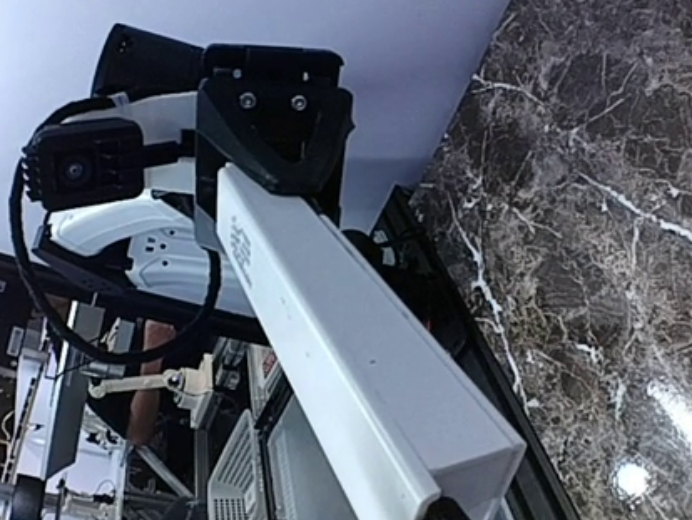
Which one's nearer, the spot at (437,326) or the spot at (478,499)? Return JSON.
Answer:
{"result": "spot at (478,499)"}
What's the camera's distance to the spot at (366,340)? (Unit: cm) Return JSON.
Answer:
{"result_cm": 11.9}
Compute the depth of the spot at (401,151) in camera coordinates. (Unit: cm) Return JSON.
Answer:
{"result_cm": 76.5}
For this photo, is the spot at (470,435) or the spot at (482,260) closer to the camera? Return JSON.
Answer:
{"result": "spot at (470,435)"}
Can you measure the spot at (366,340) to the spot at (437,326)? (Unit: cm) Return JSON.
Answer:
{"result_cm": 50.7}
How far into the scene is the spot at (627,361), counting from the camera? (Unit: cm) Return JSON.
Answer:
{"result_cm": 37.7}
